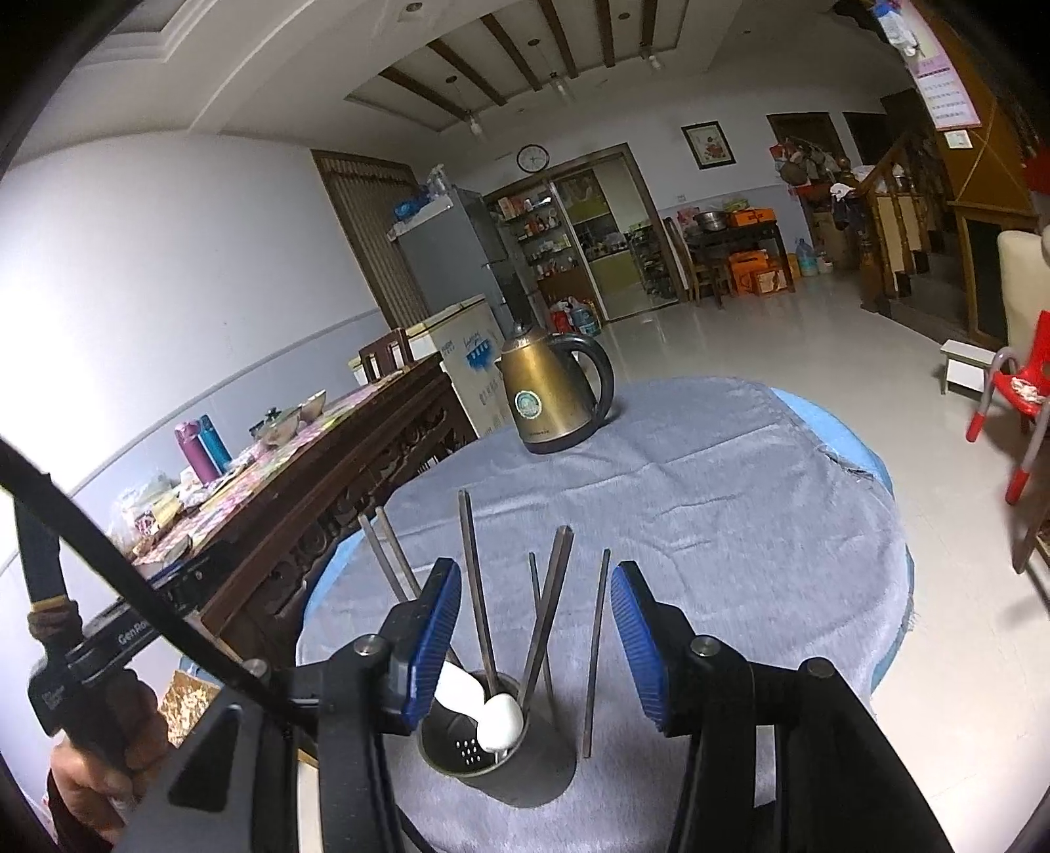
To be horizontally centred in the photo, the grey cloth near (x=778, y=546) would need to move left.
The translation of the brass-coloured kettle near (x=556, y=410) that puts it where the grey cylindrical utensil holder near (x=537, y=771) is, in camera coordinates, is 1.5 inches to the left, 11.3 inches down and 19.4 inches back.
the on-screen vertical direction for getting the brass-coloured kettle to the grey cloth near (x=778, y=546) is down
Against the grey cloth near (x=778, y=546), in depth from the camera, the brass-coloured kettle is farther.
